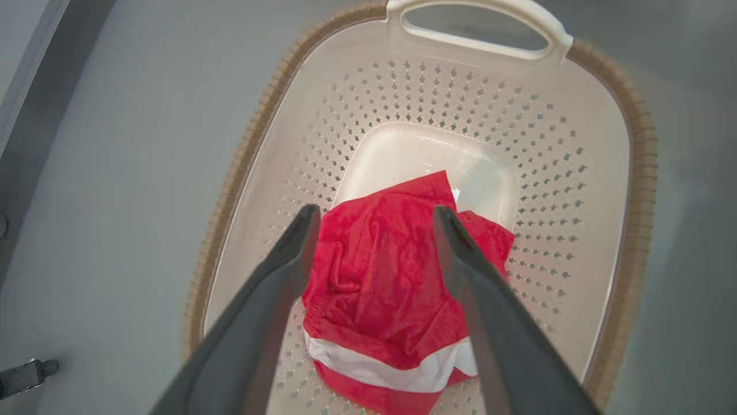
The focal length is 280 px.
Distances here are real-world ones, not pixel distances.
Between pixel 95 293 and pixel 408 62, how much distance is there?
0.508m

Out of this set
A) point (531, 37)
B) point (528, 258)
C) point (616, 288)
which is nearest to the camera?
point (616, 288)

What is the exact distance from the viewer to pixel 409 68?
9.11 inches

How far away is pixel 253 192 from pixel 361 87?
0.124 meters

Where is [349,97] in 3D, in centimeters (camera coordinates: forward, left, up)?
(23.8, 1.6, 8.6)

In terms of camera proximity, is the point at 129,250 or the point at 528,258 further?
the point at 129,250

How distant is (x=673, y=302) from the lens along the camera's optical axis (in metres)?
0.276

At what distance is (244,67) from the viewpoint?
38.6 cm

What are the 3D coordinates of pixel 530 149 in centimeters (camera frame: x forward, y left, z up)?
(25.8, -14.9, 4.6)

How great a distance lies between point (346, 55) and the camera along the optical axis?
0.207 metres

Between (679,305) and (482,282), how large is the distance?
0.365m

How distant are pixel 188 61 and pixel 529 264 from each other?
0.514m

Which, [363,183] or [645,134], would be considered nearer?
[645,134]

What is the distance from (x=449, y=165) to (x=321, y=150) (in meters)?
0.150

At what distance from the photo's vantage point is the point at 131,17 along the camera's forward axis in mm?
444

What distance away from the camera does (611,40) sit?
1.048 feet

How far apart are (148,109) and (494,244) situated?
502mm

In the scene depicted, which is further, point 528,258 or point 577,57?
point 528,258

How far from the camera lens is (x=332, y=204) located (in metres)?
0.289

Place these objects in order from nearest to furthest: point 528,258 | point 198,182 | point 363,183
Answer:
point 528,258
point 363,183
point 198,182

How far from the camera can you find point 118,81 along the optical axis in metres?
0.427

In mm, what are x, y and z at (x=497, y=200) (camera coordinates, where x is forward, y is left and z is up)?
(303, -138, -1)

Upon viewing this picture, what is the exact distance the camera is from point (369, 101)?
256mm
